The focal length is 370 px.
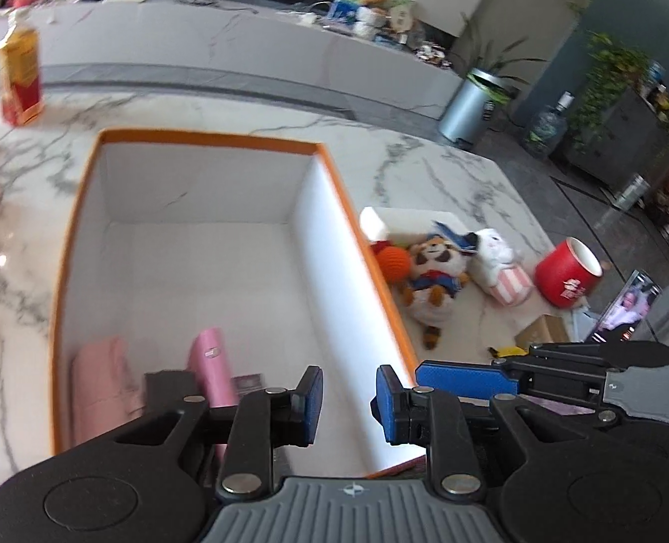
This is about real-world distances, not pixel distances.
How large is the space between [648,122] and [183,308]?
355.1cm

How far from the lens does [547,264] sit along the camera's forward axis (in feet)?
1.764

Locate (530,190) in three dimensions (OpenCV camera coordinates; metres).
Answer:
(1.133, -0.485, 1.938)

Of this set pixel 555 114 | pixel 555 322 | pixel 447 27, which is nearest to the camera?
pixel 555 322

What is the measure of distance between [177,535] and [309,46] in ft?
6.127

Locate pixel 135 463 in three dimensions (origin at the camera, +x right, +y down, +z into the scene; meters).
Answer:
(-0.040, 0.037, 0.059)

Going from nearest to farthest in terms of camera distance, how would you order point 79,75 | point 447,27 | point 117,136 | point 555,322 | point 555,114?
point 117,136 < point 555,322 < point 79,75 < point 447,27 < point 555,114

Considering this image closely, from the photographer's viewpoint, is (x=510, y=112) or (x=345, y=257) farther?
(x=510, y=112)

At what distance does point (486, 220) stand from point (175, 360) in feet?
1.816

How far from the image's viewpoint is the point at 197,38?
1369mm

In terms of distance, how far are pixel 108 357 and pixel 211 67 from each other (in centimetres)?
171.7

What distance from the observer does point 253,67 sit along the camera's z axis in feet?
5.133

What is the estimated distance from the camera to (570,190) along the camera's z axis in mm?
2331

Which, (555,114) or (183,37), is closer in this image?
(183,37)

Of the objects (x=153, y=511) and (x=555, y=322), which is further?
(x=555, y=322)

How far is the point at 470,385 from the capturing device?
172 millimetres

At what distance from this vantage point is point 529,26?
5.856 ft

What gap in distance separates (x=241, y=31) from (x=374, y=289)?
1639mm

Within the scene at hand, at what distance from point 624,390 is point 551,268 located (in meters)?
0.472

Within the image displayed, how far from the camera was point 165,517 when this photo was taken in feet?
0.153

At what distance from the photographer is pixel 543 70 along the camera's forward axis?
2050 millimetres

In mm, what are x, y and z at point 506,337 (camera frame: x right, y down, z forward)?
(226, 86, 453)

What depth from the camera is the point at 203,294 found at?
0.340 metres
